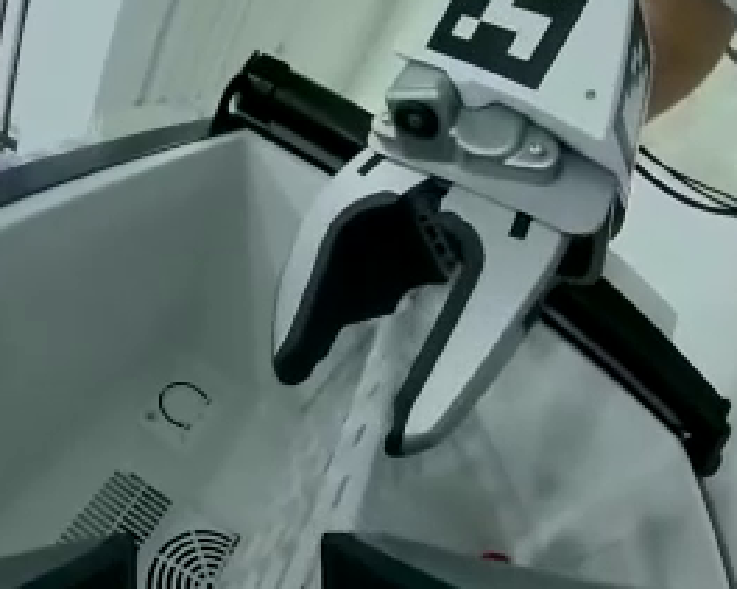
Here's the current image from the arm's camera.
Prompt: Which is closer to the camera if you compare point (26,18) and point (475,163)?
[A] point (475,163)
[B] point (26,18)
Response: [A] point (475,163)

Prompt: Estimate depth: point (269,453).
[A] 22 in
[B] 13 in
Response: [B] 13 in

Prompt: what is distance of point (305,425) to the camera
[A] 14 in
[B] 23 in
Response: [A] 14 in

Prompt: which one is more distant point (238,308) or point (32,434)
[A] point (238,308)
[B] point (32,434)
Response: [A] point (238,308)

